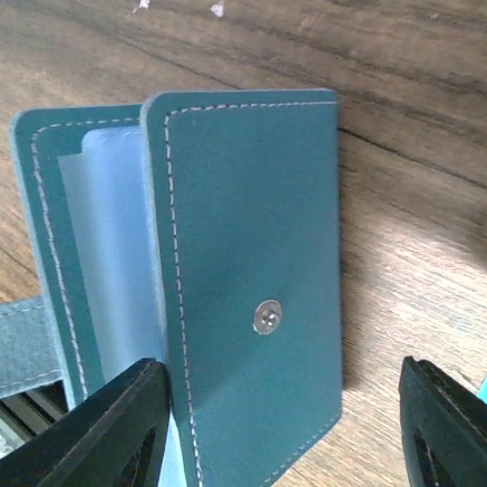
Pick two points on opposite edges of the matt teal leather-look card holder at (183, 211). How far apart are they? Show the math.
Physical span ≈ 8.0 cm
Edge pixels: (43, 298), (338, 290)
Apparent span = sqrt((338 - 43)^2 + (298 - 290)^2) = 295 px
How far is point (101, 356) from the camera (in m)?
0.10
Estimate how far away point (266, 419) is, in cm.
11.7
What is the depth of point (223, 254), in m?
0.10
